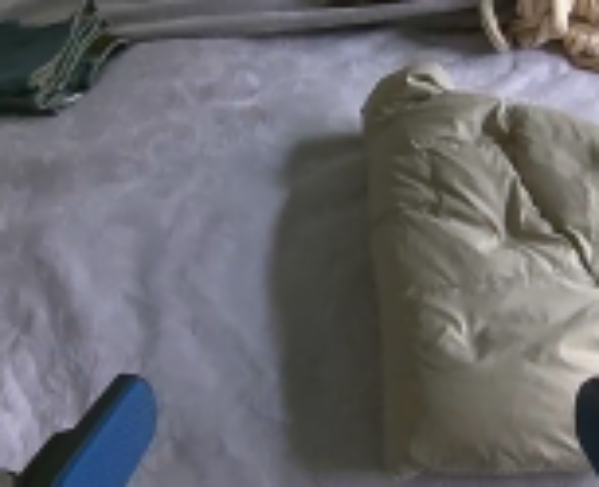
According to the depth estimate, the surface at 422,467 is 292 millimeters from the camera.
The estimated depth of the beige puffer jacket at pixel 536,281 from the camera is 306 millimeters.
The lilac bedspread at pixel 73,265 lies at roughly 488 millimeters from the camera.
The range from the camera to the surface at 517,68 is 600 millimeters.
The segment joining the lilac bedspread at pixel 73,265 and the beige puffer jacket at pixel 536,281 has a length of 434 millimeters.
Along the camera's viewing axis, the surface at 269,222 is 498 millimeters out.
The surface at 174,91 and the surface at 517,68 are 464 millimeters apart.
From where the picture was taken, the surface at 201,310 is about 452 millimeters away.
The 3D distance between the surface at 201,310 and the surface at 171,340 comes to 39 millimeters.
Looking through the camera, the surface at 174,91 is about 638 millimeters away.
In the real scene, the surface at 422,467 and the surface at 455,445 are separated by 31 millimeters, point to point.
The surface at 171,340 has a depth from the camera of 438 millimeters.
